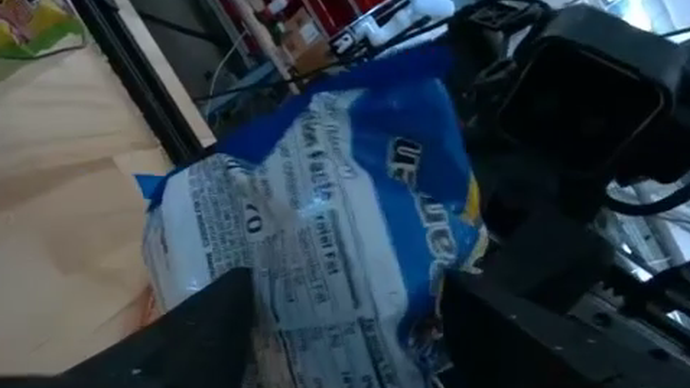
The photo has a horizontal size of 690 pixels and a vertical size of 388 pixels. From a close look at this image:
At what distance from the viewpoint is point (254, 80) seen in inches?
119.67

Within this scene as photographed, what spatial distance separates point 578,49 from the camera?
6.58 inches

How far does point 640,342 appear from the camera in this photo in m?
0.17

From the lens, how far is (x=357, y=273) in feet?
0.31

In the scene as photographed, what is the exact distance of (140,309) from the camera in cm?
41.6

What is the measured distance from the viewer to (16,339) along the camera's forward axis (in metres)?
0.29

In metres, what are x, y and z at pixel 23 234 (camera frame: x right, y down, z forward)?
(-0.248, 0.031, 0.339)

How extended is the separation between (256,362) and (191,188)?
4.4 cm

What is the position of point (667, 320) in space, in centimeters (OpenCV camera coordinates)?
(11.6, 4.6, 17.6)

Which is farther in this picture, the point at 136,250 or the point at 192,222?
the point at 136,250

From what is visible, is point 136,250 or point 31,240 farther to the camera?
point 136,250

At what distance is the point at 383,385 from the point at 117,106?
1.871ft

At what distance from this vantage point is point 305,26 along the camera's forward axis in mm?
3042

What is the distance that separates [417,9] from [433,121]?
9.042 ft

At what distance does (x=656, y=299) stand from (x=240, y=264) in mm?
158

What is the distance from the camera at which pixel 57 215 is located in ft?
1.25

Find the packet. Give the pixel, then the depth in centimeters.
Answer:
[319,250], 9.8 centimeters

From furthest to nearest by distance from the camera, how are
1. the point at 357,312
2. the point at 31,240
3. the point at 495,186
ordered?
the point at 31,240
the point at 495,186
the point at 357,312
